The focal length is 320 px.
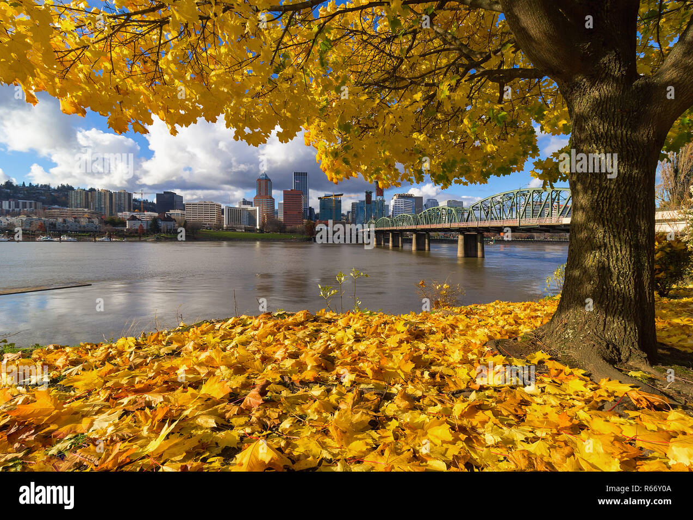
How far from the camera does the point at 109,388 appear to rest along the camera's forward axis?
6.99 ft

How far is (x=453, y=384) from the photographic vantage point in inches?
88.2

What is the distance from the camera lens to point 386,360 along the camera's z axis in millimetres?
2562

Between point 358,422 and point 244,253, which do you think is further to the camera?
point 244,253

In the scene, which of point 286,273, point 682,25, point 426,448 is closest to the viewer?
point 426,448

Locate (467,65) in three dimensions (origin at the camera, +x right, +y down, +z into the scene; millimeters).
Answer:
(1540, -2488, 4079)

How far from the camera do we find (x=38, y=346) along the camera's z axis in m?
5.30

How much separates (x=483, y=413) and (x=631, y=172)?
8.39ft

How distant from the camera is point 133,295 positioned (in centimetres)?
1738

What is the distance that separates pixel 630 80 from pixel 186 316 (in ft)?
44.4

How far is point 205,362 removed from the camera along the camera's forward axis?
8.16 ft

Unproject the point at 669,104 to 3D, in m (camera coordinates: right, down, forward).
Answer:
(2.75, -1.32, 2.72)

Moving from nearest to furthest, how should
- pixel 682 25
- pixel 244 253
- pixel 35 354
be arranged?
pixel 35 354 → pixel 682 25 → pixel 244 253

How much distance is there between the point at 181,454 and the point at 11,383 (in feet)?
6.20

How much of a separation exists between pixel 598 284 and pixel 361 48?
15.0 ft

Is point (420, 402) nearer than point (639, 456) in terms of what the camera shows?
No

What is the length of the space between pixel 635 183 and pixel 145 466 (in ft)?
13.1

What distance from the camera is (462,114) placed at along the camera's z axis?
15.6 ft

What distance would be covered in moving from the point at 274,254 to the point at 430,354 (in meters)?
56.7

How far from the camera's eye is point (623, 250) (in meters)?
2.82

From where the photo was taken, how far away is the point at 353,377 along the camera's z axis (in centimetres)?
228

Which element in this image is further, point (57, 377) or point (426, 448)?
point (57, 377)

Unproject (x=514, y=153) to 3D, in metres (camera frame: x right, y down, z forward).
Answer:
(2.74, -1.74, 5.20)
